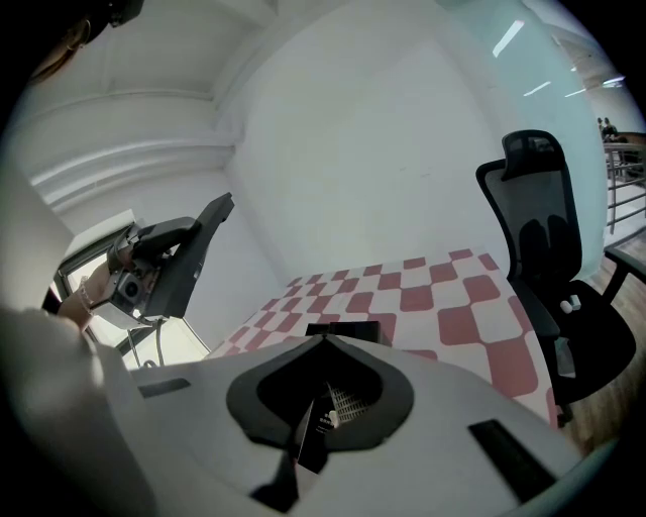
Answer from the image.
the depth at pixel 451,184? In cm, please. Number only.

68.2

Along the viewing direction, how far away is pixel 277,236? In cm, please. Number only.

145.4

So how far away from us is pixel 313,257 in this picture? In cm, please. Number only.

136.5

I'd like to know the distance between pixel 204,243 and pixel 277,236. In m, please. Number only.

1.366

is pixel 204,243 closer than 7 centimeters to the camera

No.

